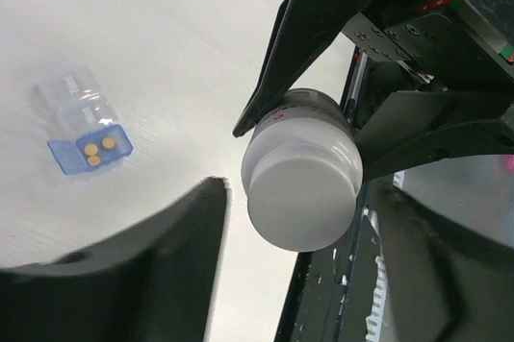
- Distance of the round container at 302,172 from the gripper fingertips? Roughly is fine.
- 2 centimetres
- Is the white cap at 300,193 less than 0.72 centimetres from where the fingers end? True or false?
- False
